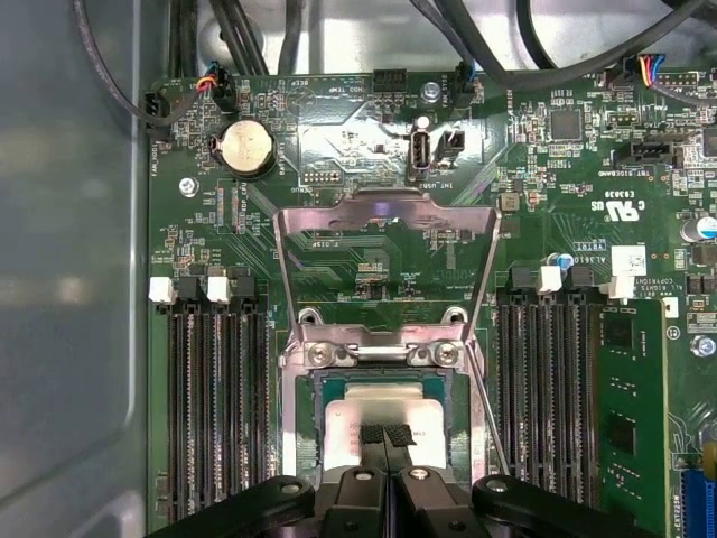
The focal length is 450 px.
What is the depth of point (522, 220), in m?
0.170
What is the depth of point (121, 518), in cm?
15.9
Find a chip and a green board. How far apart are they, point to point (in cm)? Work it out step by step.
Chip: pixel (566, 128), depth ≈ 17.0 cm
Green board: pixel (382, 277), depth ≈ 17.0 cm
Offset in the image plane ≈ 9.1 cm
Depth offset = 17.0 - 17.0 = 0.0 cm
Total distance = sqrt(offset in the image plane^2 + depth offset^2) = sqrt(9.1^2 + 0.0^2) = 9.1 cm
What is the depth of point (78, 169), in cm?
13.6
